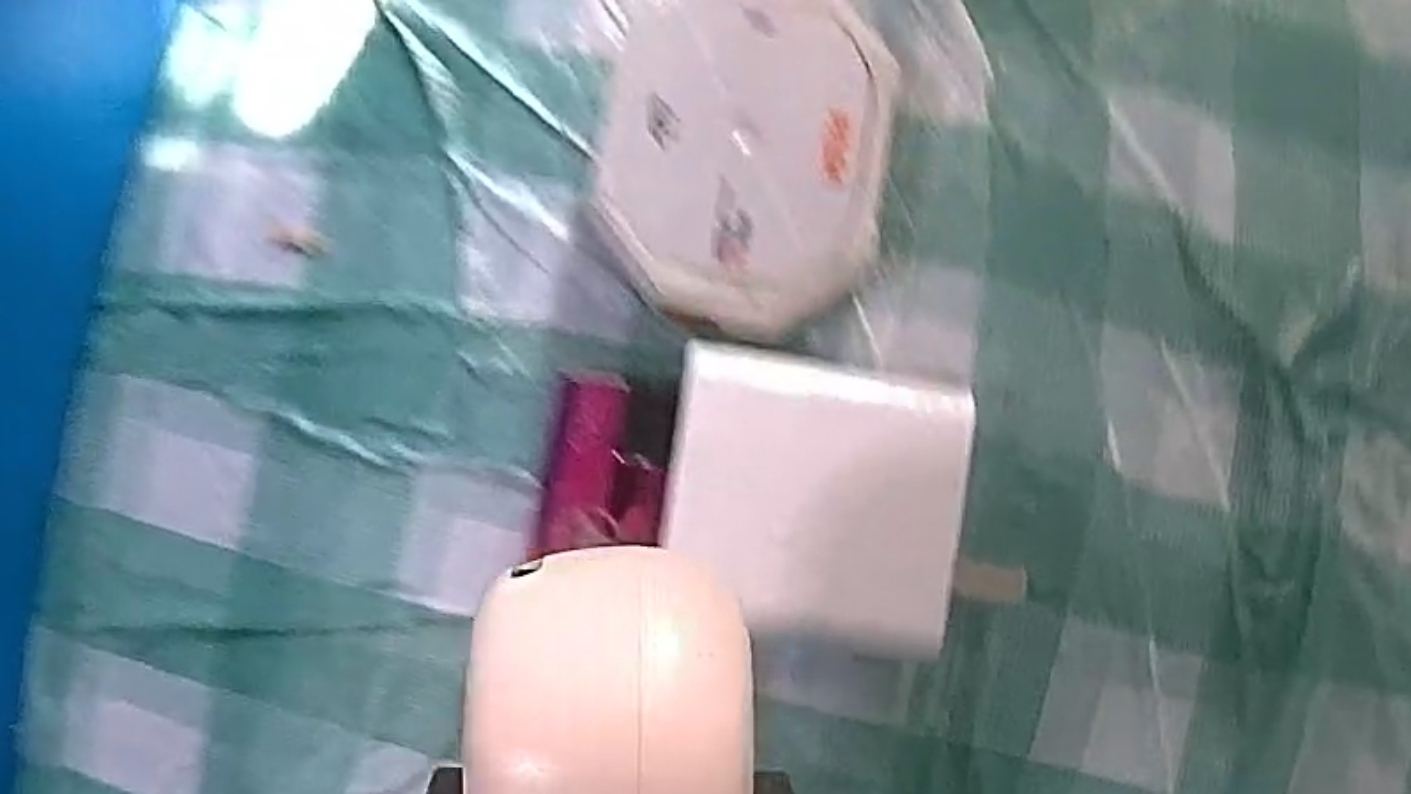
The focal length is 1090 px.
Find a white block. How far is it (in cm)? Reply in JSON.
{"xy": [821, 492], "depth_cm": 18.0}
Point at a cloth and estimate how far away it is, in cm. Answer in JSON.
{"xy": [1272, 626], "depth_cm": 19.7}
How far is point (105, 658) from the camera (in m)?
0.221
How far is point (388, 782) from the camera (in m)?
0.216
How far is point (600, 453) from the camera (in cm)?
20.0
